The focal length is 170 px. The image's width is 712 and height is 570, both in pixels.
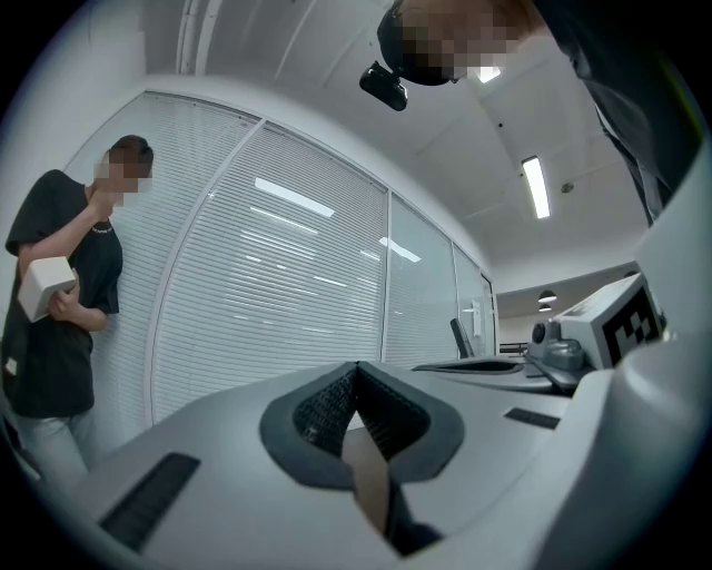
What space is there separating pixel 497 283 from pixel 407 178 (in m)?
2.907

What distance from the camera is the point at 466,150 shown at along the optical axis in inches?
67.09

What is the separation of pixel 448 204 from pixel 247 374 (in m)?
2.791

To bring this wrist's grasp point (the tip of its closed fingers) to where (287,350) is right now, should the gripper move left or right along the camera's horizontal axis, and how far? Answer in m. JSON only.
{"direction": "left", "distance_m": 0.294}

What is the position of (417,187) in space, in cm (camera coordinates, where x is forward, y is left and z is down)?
(163.0, -67.9, -103.5)

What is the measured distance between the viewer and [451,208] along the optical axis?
2113 mm

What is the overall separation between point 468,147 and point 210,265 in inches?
117.15

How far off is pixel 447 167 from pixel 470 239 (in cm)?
116.7

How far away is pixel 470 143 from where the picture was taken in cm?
159.1

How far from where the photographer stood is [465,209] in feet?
8.445

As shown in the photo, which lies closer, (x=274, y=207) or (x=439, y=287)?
(x=274, y=207)

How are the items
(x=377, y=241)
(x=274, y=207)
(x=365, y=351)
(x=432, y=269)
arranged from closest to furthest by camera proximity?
(x=274, y=207) < (x=365, y=351) < (x=377, y=241) < (x=432, y=269)

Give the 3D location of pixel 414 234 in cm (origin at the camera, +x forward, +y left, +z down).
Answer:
(134.3, -49.6, -40.4)

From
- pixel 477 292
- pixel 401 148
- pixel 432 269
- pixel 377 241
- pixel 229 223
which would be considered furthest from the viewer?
pixel 477 292

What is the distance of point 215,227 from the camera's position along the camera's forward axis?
1.854 ft

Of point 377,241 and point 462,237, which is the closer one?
point 377,241

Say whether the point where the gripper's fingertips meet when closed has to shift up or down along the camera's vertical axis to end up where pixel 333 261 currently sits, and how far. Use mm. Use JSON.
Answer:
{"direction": "up", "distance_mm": 163}

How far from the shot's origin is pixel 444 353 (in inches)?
49.96

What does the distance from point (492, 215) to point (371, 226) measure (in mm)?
3133

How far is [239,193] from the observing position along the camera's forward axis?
2.100 ft

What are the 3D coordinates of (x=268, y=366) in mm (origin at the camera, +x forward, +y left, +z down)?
(592, 351, 343)

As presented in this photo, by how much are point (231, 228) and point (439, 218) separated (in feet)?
6.499

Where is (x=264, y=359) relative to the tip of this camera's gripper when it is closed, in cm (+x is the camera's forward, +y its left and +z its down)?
(48.0, 37.5, 25.6)

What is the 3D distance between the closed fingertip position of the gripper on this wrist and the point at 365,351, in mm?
809

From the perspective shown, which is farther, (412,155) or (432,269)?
(412,155)

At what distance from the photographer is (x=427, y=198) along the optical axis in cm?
170.7

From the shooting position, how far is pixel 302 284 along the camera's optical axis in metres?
0.741
